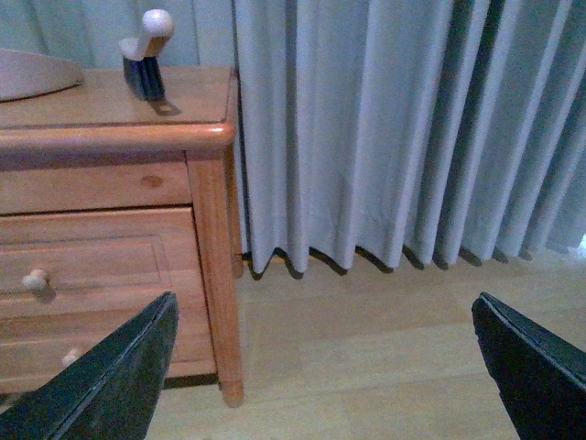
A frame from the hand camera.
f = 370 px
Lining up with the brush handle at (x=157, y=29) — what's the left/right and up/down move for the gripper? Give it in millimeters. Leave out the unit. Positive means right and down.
[-163, -55]

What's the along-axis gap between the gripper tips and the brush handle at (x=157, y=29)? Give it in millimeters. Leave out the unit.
389

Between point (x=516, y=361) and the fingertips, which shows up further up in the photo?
the fingertips

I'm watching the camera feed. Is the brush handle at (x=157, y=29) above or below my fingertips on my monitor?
above

